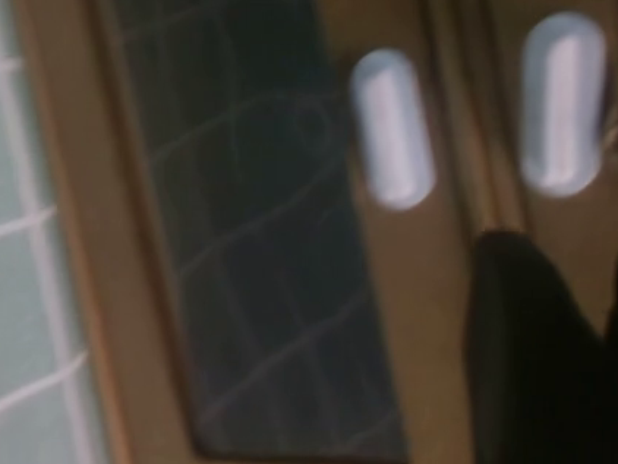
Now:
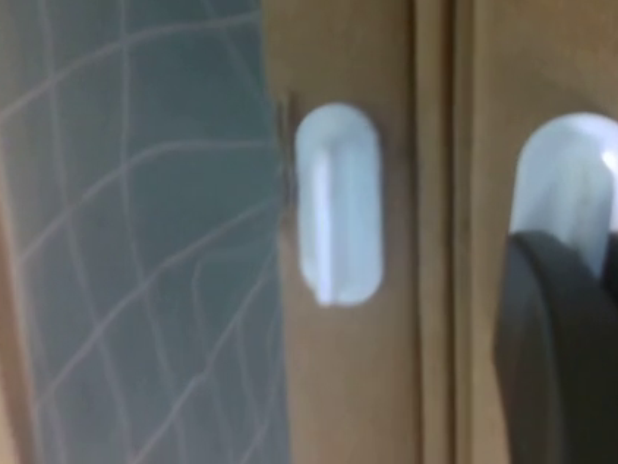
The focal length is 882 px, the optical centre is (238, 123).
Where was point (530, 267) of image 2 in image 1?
on the gripper
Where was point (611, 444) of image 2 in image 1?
on the gripper
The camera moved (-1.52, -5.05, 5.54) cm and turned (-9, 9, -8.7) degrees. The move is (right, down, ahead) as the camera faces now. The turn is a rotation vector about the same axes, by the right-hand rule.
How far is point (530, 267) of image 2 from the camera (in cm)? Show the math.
In image 1: it moves with the camera, so can't triangulate
Depth by eye ~ 9.7 cm
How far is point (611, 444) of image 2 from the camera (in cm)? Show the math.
In image 1: it moves with the camera, so can't triangulate
Depth by eye ~ 4.5 cm
